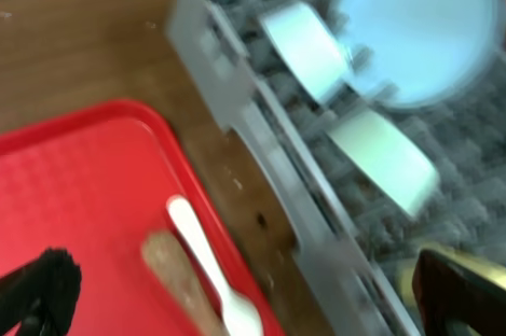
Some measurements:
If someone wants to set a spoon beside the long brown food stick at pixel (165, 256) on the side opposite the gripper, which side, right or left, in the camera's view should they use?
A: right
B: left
B
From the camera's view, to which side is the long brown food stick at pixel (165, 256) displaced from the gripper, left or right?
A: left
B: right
A
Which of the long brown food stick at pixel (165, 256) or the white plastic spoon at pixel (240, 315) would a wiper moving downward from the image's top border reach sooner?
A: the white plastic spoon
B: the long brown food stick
B
